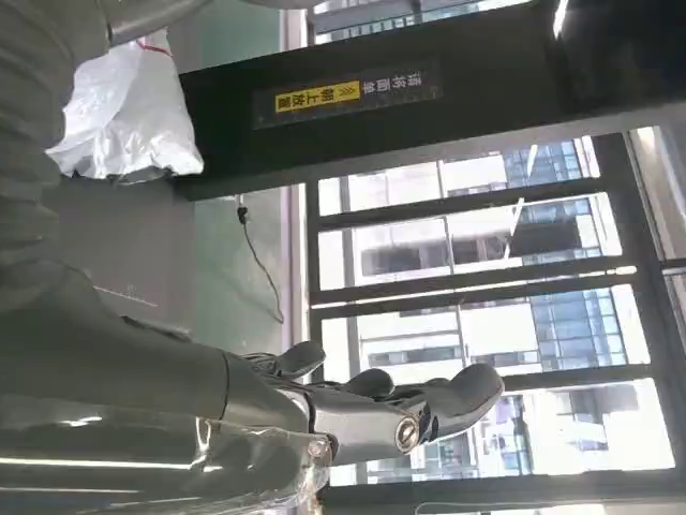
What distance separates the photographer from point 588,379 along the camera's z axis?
2533 millimetres

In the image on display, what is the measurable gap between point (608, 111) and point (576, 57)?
6.4 centimetres

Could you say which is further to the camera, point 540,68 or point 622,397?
point 622,397

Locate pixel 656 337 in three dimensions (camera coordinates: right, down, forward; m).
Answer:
(1.749, 0.446, 2.445)

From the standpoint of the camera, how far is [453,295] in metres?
2.991

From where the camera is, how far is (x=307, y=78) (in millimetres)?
501

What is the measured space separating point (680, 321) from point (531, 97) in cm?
266.5

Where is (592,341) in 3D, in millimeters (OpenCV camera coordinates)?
(1471, 497, 2622)

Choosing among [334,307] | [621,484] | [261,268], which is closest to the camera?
[261,268]

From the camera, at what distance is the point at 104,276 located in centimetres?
38.9

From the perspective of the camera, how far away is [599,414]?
2.475m

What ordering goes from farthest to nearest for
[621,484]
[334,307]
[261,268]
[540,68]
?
[334,307] > [621,484] > [261,268] > [540,68]

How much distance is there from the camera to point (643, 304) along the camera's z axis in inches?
99.97

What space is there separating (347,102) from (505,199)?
287.2cm

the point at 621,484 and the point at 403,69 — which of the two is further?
the point at 621,484

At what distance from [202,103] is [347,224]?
114.91 inches

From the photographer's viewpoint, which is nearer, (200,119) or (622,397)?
(200,119)

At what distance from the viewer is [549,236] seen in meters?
2.927

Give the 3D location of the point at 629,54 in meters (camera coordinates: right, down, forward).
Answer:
(0.270, -0.192, 0.415)

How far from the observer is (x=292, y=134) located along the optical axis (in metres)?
0.485

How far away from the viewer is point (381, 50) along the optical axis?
0.488m

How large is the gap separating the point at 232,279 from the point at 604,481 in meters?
2.467

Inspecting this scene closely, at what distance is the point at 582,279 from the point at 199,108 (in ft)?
9.037
